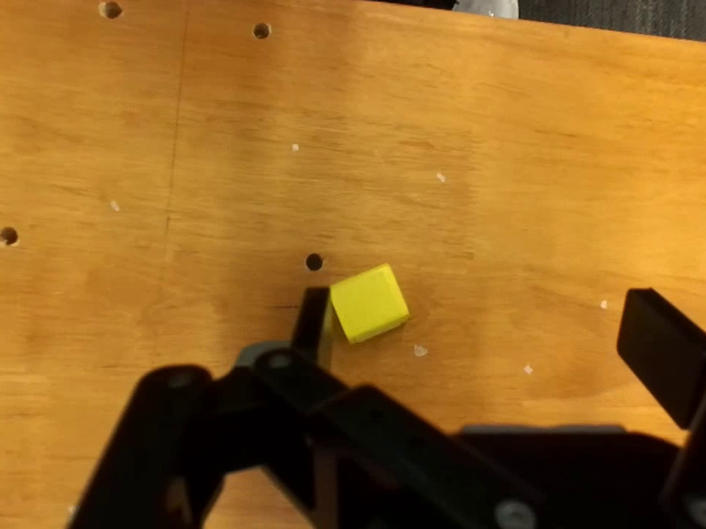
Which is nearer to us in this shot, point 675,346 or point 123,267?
Point 675,346

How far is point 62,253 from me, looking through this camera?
29.8 cm

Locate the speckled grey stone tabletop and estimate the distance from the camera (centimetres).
Can't see any speckled grey stone tabletop

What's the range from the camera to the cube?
27.0 cm

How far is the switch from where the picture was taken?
No switch in view

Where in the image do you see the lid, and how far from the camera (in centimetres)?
No lid in this image

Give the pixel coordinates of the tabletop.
550,242

